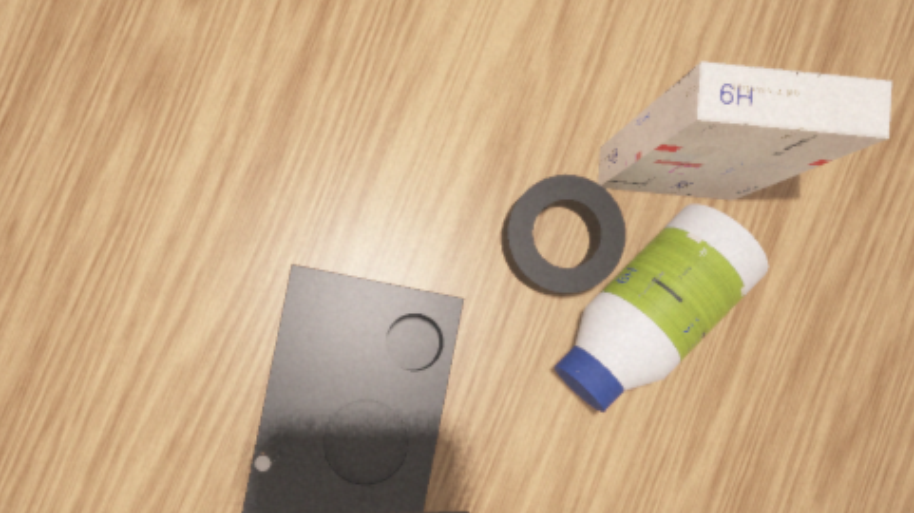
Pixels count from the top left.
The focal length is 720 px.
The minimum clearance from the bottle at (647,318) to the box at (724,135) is 10 mm.
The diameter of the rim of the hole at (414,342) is 26 mm.
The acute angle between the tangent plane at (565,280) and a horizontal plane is 1°.
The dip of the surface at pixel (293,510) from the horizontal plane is 0°.
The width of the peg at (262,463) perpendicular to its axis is 6 mm.
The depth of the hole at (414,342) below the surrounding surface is 21 mm.
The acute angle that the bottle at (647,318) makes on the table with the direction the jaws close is 44°.
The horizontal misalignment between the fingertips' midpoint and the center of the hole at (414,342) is 45 mm.
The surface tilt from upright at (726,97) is 90°.
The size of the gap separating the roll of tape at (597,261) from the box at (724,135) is 5 mm.
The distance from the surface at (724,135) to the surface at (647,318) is 81 mm.
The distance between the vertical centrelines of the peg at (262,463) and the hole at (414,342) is 79 mm.
